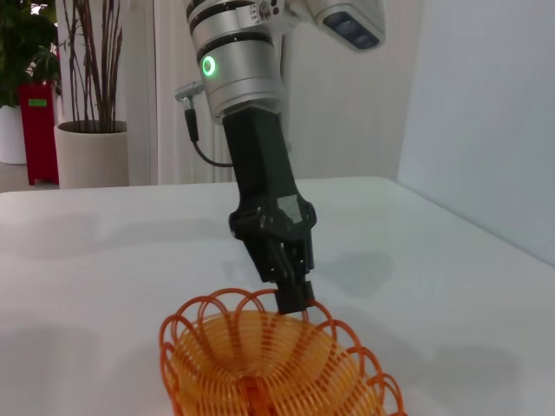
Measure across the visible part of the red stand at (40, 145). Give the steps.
True size: about 58.4 cm
Opposite edges: (35, 83), (44, 180)
Size in the image = sqrt((44 - 35)^2 + (180 - 83)^2) = 97 px
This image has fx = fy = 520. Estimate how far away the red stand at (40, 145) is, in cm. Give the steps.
Distance from the camera = focal length * true size / size in the image = 520 * 58.4 / 97 = 313.1 cm
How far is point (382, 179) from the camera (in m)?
0.898
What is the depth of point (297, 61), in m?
1.769
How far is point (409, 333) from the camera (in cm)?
43.0
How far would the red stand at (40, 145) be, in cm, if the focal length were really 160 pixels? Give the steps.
Distance from the camera = focal length * true size / size in the image = 160 * 58.4 / 97 = 96.3 cm
